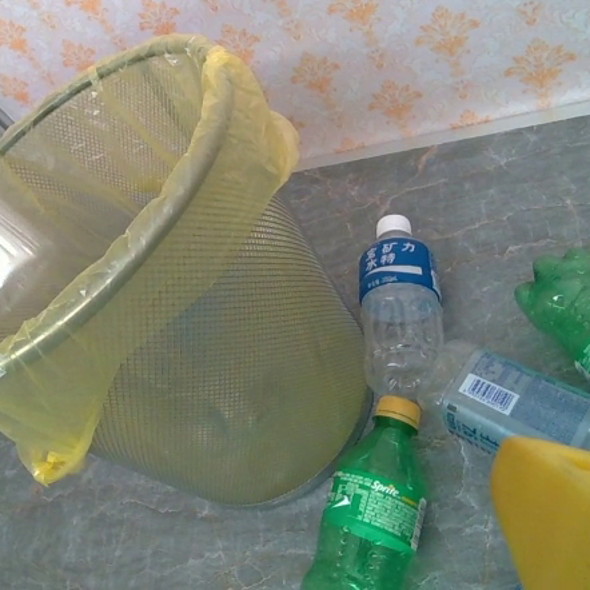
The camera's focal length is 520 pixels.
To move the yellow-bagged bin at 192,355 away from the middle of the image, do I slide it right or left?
left
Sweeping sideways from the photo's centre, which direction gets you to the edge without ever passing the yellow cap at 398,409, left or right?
left
